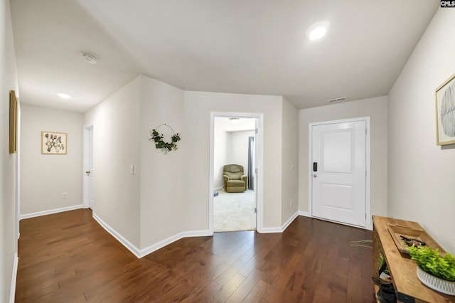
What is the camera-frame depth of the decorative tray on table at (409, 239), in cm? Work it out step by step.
Edge pixels: (388, 231), (422, 231)
Physical size parallel to the image plane ≈ 27.4 cm
Size in pixels = 422 - 388 = 34 px
Focal length ≈ 170 px
Distance from the camera = focal length · physical size / size in pixels = 170 · 27.4 / 34 = 137.0 cm
